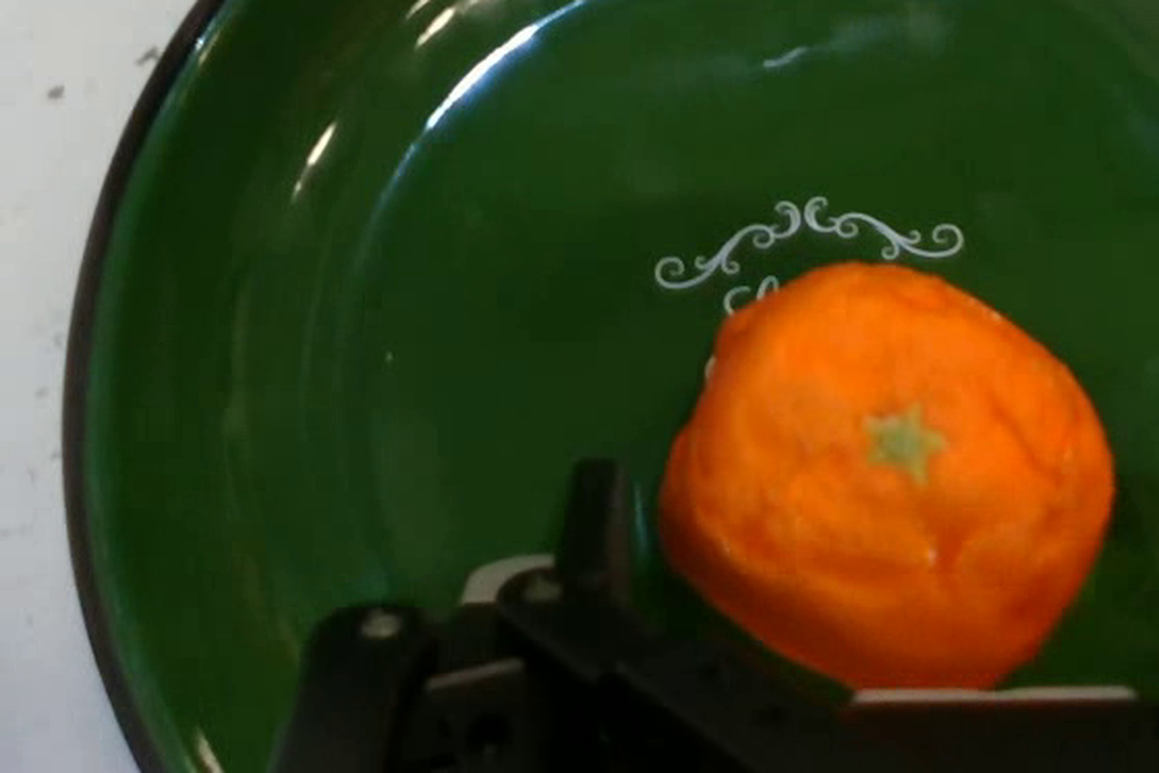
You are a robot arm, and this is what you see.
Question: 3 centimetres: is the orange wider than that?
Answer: yep

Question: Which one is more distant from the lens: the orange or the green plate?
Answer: The green plate.

